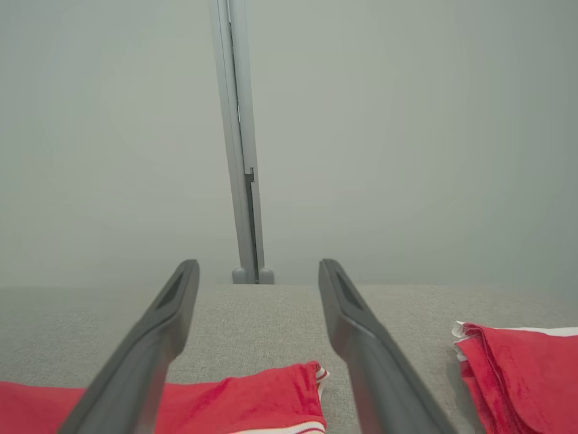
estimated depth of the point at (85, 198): 72.9 cm
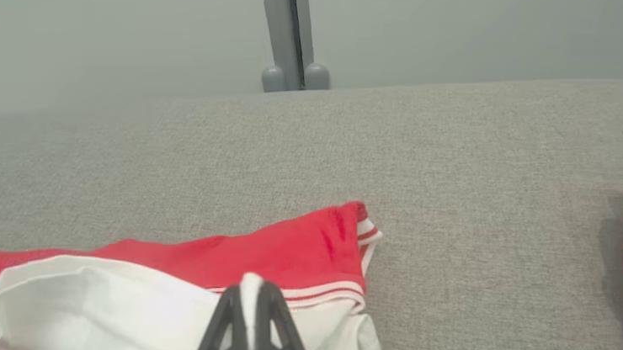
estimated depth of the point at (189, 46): 70.6 cm
